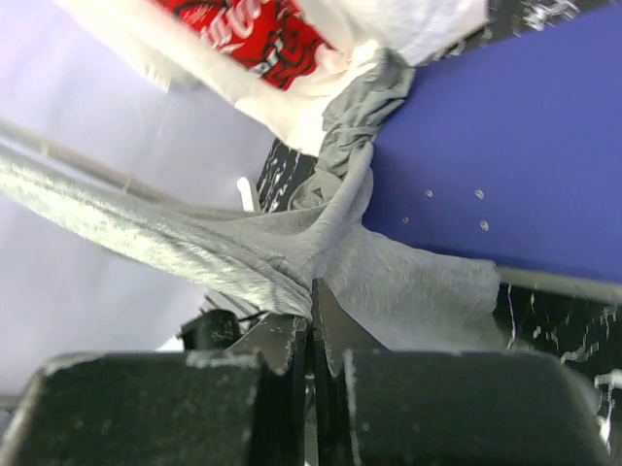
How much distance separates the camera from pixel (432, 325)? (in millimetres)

277 millimetres

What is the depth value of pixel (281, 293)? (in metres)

0.125 metres

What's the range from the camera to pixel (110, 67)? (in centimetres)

64.3 centimetres

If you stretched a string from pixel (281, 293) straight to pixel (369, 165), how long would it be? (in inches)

14.7 inches

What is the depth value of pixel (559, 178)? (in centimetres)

29.3 centimetres

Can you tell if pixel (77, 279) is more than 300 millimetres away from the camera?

Yes

